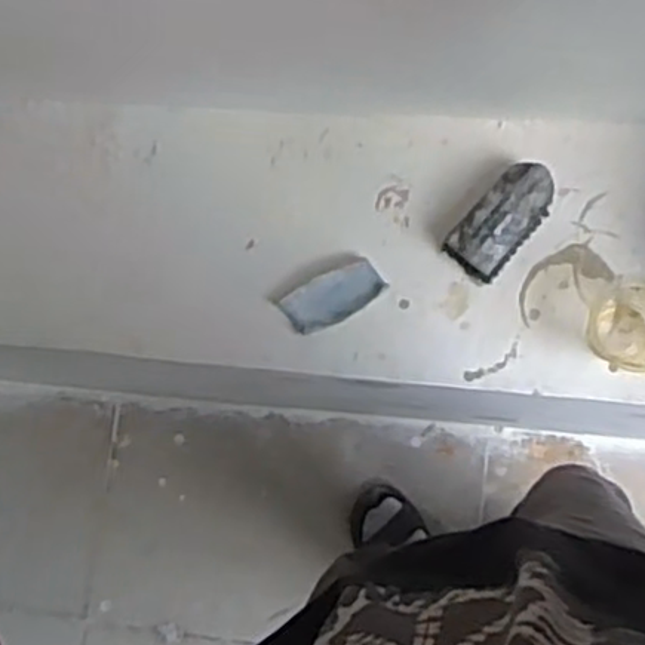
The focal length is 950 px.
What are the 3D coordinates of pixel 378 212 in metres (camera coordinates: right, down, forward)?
(0.058, -0.113, 0.986)

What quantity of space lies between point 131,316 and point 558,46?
51.7 cm

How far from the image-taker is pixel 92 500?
5.043 feet

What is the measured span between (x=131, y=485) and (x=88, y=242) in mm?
612

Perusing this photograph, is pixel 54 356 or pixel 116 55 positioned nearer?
pixel 116 55

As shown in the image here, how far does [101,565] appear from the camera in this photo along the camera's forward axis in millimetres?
1517

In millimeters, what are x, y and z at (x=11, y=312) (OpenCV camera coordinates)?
(-339, -11, 1045)

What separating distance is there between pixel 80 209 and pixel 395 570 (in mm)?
620

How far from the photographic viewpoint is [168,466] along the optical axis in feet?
5.04

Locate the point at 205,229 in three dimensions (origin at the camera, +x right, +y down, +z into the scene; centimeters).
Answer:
(-12.4, -9.9, 101.4)

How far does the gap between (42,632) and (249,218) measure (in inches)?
33.42

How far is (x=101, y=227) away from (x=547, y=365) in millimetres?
496

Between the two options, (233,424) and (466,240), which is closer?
(466,240)

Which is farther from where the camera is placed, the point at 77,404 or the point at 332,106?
the point at 77,404

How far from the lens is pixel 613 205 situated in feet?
3.15

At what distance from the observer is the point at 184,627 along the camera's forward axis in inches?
58.56

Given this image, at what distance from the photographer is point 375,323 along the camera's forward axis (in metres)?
0.97

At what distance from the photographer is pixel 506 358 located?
3.116 feet

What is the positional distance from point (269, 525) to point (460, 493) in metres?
0.31

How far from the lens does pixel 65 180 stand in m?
1.03

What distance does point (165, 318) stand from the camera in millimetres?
1016
